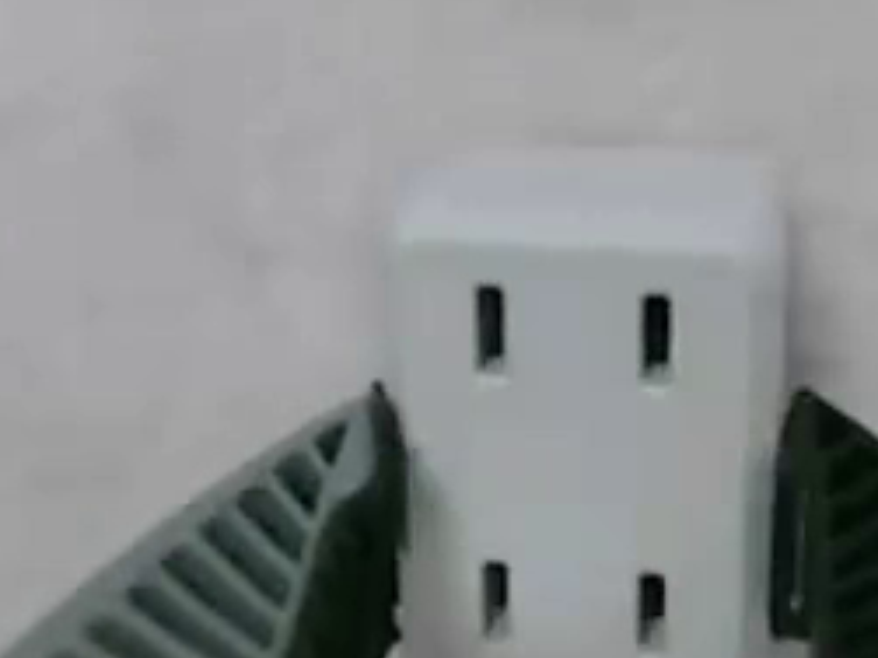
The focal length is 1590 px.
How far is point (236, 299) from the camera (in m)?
0.14
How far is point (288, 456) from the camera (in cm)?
11.7
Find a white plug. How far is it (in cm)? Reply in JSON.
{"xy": [589, 358], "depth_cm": 12.1}
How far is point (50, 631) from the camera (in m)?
0.10
